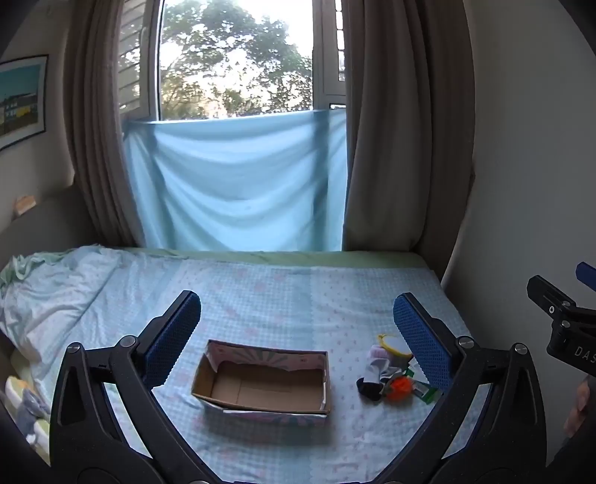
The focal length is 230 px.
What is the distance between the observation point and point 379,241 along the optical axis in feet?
3.358

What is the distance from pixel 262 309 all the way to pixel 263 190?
623 mm

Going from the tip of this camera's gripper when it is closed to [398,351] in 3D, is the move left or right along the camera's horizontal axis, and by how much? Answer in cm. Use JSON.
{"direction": "right", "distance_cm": 27.0}

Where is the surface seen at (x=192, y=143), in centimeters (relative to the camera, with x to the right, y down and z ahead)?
(-54.8, -43.9, 104.5)

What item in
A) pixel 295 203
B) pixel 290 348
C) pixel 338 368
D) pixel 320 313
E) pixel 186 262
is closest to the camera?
pixel 338 368

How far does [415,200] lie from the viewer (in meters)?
0.879

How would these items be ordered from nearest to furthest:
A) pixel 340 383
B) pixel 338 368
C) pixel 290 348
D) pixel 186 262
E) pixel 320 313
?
1. pixel 340 383
2. pixel 338 368
3. pixel 290 348
4. pixel 320 313
5. pixel 186 262

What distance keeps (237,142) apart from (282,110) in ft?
0.890

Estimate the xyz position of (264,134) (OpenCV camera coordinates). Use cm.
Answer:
(-16.4, -45.0, 103.0)

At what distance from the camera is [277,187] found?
1145mm

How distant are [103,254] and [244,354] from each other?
3.155ft

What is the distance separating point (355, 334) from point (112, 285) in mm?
1078

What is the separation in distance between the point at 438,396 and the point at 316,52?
54.64 inches

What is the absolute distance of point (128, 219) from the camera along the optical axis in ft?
3.426

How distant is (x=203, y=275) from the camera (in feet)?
2.977

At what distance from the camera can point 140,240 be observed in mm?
1148

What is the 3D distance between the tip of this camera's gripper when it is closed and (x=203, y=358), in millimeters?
516

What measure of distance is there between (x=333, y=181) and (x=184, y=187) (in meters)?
0.811

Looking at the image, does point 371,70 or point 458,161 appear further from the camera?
point 458,161

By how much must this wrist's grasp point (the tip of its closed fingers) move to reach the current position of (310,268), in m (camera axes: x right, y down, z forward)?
(0.050, 0.131, 0.809)

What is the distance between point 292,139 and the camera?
103.8 cm

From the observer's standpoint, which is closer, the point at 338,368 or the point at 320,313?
the point at 338,368

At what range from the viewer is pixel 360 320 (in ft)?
2.284

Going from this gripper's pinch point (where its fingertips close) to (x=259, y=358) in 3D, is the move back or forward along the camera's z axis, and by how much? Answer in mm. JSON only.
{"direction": "forward", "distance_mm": 407}

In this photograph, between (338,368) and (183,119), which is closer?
(338,368)

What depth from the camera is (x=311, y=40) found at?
840 mm

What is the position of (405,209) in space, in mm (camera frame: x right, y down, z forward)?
(455, -78, 901)
